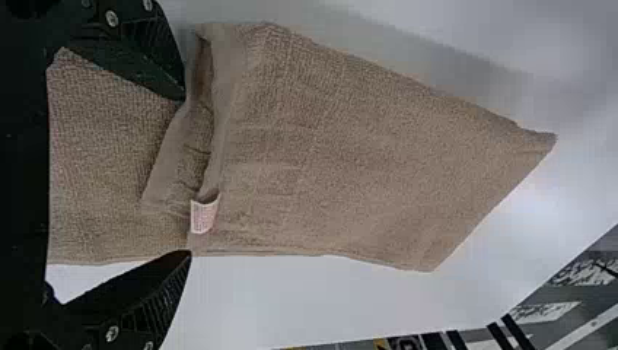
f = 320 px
The distance from the camera to the surface at (x=86, y=99) comes out to 0.170 m.
The depth of the surface at (x=353, y=212) is 0.263 m.
Of the surface at (x=286, y=165) and the surface at (x=180, y=41), the more distant from the viewpoint is the surface at (x=286, y=165).
